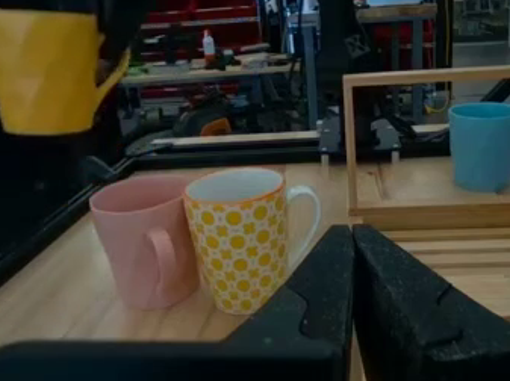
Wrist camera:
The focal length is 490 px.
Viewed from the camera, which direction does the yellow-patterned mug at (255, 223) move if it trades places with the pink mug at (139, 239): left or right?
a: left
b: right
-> a
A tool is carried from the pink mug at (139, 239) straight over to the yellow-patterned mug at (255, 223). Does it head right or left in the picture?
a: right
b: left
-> a
